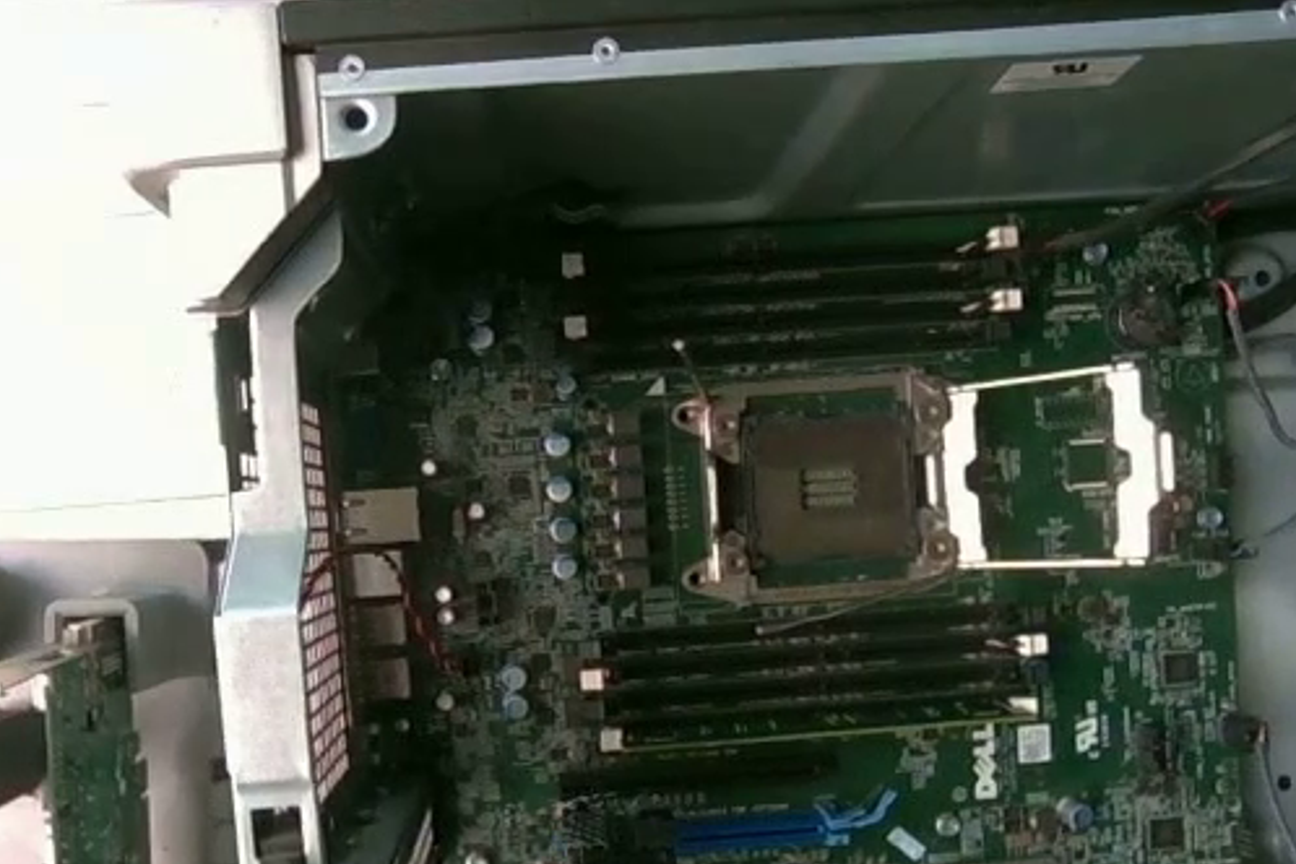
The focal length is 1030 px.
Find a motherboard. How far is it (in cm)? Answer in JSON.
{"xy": [789, 558], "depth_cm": 35.0}
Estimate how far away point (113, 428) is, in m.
0.368
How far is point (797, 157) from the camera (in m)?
0.292
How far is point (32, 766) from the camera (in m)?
0.363
